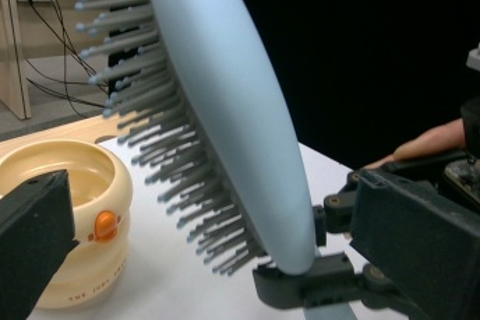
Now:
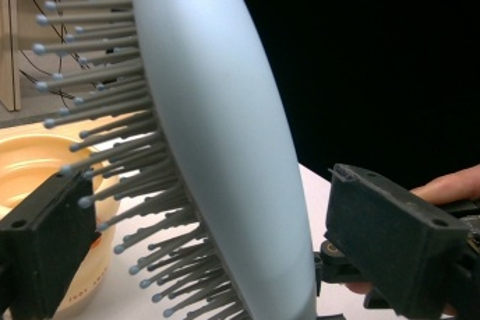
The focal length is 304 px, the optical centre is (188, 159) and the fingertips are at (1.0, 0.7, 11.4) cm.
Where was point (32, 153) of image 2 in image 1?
[48, 157]
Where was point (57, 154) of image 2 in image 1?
[72, 156]
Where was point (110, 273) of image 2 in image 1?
[131, 262]
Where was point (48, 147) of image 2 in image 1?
[63, 151]
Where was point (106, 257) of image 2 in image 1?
[125, 247]
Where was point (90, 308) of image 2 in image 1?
[114, 295]
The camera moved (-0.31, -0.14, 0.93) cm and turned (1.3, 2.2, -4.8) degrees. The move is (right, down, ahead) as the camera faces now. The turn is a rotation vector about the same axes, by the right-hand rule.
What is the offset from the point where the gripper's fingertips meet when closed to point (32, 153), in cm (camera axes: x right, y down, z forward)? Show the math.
Same point in image 1: (48, 157)
Lens distortion: small
With the camera's turn undone = (48, 157) rotated by (-1.3, -2.2, 4.8) degrees = (34, 151)
Parallax in x = 34 - 32 = 2 px, too small to triangulate
Depth ≈ 22.8 cm
Right of the camera = (x - centre x) * depth / focal length = (32 - 188) * 22.8 / 304 = -11.7 cm
Down from the camera = (y - centre y) * depth / focal length = (153 - 159) * 22.8 / 304 = -0.5 cm
From the fingertips = (right, down, depth) - fingertips = (-11.7, -0.5, 22.8) - (1.0, 0.7, 11.4) = (-12.7, -1.2, 11.4) cm
Between the fingers? no
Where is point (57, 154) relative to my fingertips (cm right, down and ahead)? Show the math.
Same point in image 1: (72, 156)
Lens distortion: small
With the camera's turn undone = (72, 156) rotated by (-1.3, -2.2, 4.8) degrees = (59, 153)
Parallax in x = 59 - 57 = 2 px, too small to triangulate
Depth ≈ 23.6 cm
Right of the camera = (x - centre x) * depth / focal length = (57 - 188) * 23.6 / 304 = -10.2 cm
Down from the camera = (y - centre y) * depth / focal length = (154 - 159) * 23.6 / 304 = -0.4 cm
From the fingertips = (right, down, depth) - fingertips = (-10.2, -0.4, 23.6) - (1.0, 0.7, 11.4) = (-11.2, -1.1, 12.2) cm
Between the fingers? no
